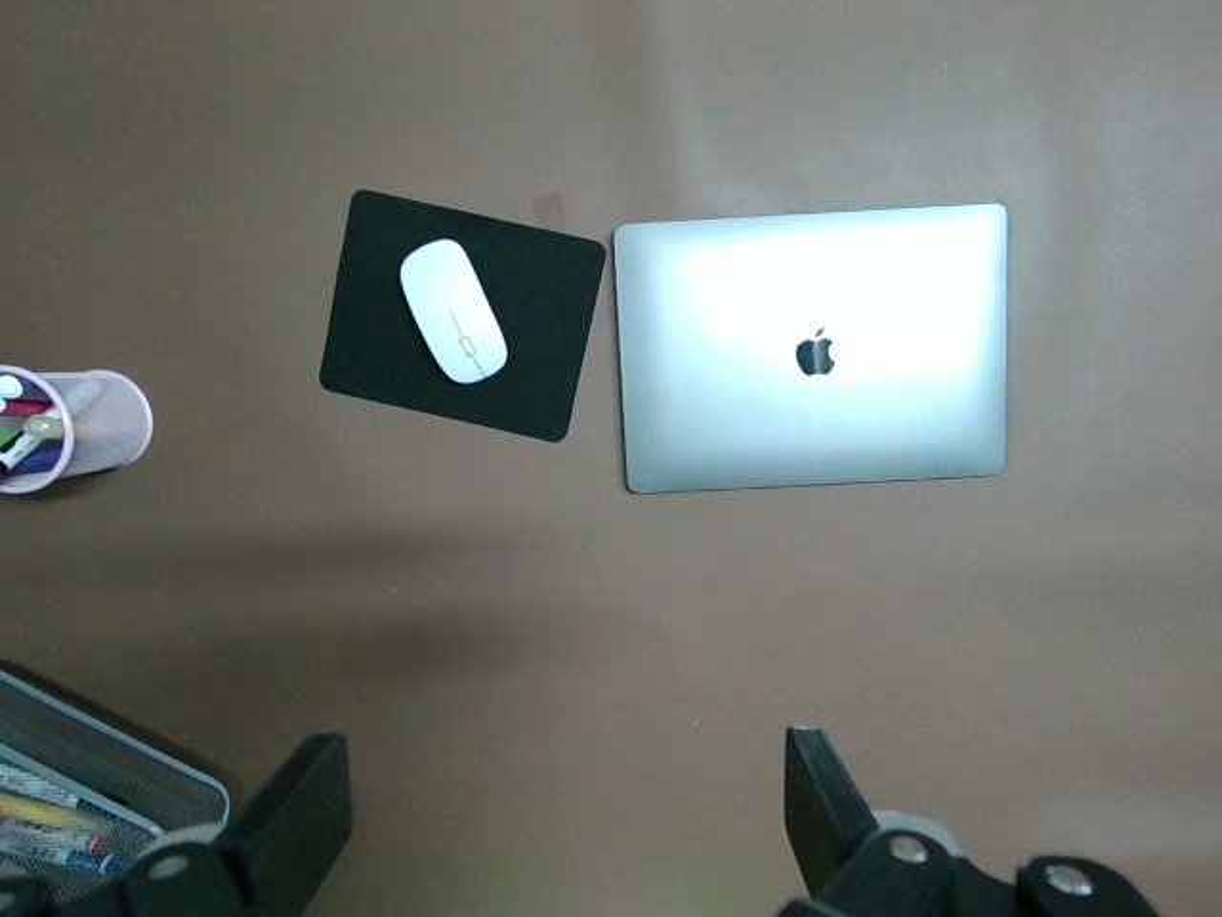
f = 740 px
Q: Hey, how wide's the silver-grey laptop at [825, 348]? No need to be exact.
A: 8 inches.
